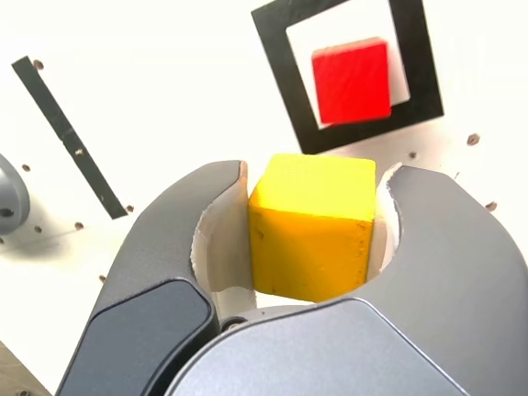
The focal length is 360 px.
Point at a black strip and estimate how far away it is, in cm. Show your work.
Pixel: (28, 75)
Edge pixels: (18, 60), (120, 216)
Size in pixels = sqrt((120 - 18)**2 + (216 - 60)**2) = 186 px
Actual size ~ 14.9 cm
Distance = focal length * actual size / size in pixels = 360 * 14.9 / 186 = 28.8 cm
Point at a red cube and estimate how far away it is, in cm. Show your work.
Pixel: (352, 73)
Edge pixels: (348, 44), (359, 121)
Size in pixels = sqrt((359 - 348)**2 + (121 - 44)**2) = 78 px
Actual size ~ 4.3 cm
Distance = focal length * actual size / size in pixels = 360 * 4.3 / 78 = 19.8 cm
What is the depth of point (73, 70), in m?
0.271
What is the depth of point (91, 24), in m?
0.252
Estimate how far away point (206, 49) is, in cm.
24.5
